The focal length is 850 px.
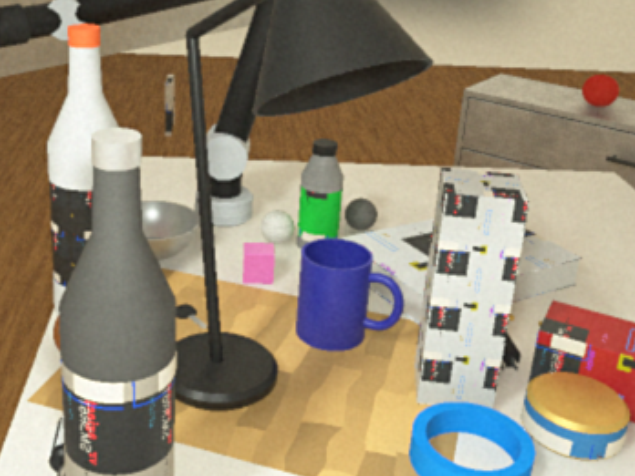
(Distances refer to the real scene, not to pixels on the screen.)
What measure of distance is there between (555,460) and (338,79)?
0.372m

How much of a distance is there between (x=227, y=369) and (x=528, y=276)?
0.384 metres

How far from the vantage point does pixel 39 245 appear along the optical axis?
8.860 ft

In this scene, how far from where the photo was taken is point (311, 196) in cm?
103.0

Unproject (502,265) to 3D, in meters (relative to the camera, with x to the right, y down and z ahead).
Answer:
(0.154, 0.022, 0.732)

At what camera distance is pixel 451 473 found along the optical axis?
2.238 ft

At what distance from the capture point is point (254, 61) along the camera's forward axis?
102.8 cm

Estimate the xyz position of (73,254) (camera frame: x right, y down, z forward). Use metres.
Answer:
(-0.243, 0.017, 0.832)

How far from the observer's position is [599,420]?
0.742m

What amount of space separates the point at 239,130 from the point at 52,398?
443mm

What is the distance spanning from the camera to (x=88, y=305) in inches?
20.33

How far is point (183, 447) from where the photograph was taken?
28.03 inches

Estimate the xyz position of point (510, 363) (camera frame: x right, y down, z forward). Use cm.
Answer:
(18.7, 12.2, 86.3)

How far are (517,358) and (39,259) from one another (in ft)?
6.726

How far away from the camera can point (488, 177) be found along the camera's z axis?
749 millimetres

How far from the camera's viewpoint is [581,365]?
0.803 meters

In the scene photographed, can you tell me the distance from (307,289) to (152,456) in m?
0.311
